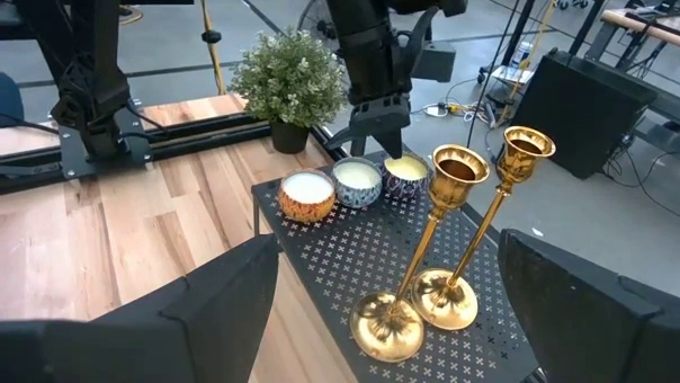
Input: How far are the gripper fingertips from the shiny brass candlestick at pixel (444, 297)?
Output: 26.7 cm
